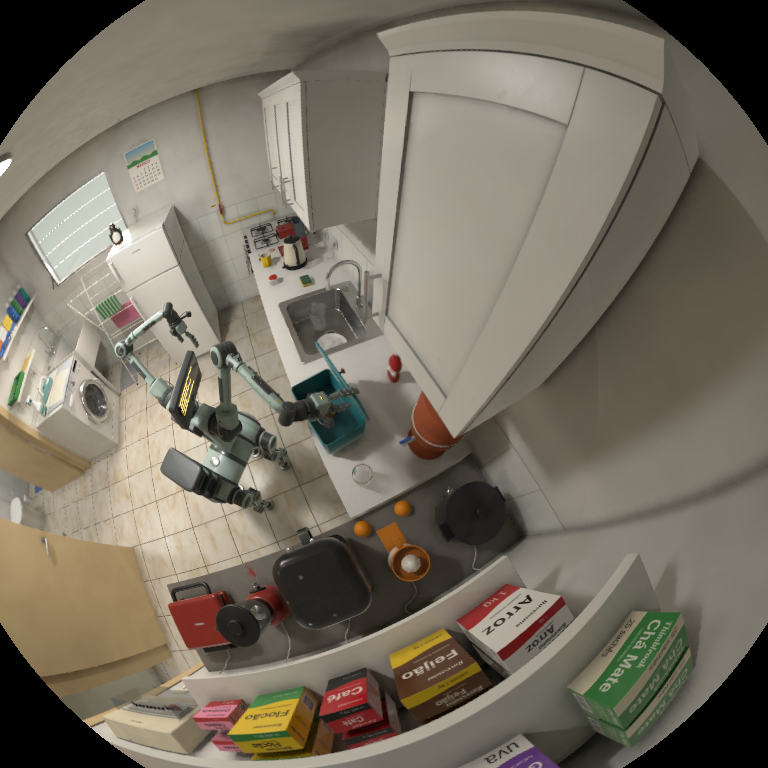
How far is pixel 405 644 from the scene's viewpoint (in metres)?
0.353

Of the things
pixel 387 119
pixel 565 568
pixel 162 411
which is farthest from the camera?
pixel 162 411

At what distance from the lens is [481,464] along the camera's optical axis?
115.9 cm

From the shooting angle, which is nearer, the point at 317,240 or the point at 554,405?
the point at 554,405

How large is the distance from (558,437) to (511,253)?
24.89 inches

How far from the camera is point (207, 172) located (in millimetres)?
1505

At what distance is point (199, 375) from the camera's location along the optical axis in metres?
0.957

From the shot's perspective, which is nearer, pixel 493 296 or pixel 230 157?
pixel 493 296

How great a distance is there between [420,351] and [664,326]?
534 mm

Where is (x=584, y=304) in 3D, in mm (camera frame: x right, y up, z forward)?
(280, 111, 298)

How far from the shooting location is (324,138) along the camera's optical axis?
694 mm

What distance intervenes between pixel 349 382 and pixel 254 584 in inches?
39.99

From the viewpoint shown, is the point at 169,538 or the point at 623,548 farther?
the point at 169,538

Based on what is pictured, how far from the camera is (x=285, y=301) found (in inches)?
63.08

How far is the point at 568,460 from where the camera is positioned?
26.25 inches

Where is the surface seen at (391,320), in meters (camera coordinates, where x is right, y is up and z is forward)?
(0.019, 0.158, 0.665)

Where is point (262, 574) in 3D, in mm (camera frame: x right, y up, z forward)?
(-505, -792, 860)

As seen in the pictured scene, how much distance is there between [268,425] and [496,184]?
2253mm

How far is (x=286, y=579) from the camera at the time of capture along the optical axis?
2.090 feet

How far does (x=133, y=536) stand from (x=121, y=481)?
22.20 inches

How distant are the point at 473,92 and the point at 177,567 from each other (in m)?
2.806

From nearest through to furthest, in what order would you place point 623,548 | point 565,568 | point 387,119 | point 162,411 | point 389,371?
point 387,119, point 623,548, point 565,568, point 389,371, point 162,411

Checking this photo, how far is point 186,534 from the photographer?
155.1 centimetres
